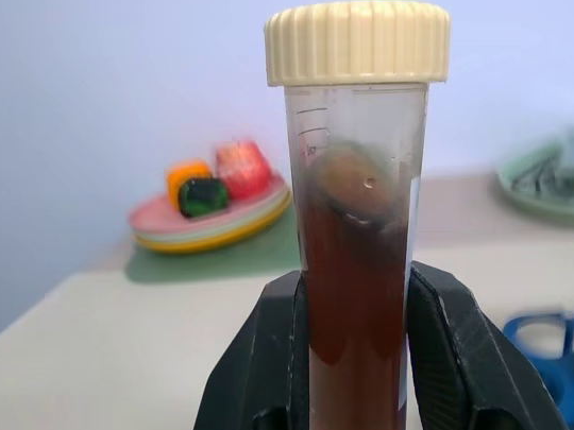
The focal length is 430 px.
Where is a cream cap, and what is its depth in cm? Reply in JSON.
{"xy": [356, 40], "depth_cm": 6.6}
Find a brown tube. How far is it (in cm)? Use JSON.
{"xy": [354, 273], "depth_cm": 8.1}
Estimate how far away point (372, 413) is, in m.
0.10
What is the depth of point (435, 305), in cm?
7.7
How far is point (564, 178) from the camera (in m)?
0.49
